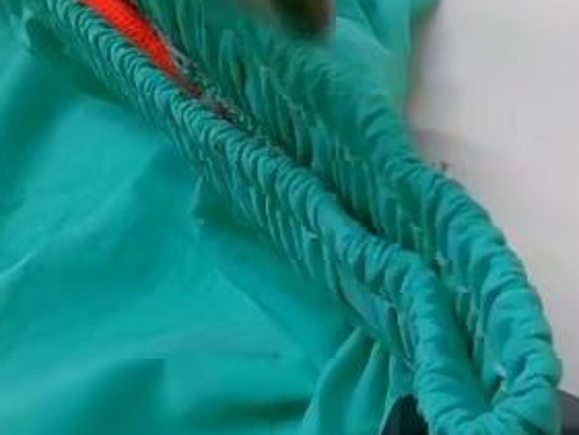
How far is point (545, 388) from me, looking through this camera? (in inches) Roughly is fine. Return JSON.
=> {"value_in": 3}
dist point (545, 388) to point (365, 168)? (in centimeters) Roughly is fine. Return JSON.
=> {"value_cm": 4}
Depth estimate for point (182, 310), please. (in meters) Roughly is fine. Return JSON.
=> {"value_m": 0.17}
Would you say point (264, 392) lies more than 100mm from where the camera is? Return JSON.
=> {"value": true}
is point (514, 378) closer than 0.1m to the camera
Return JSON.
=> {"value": true}
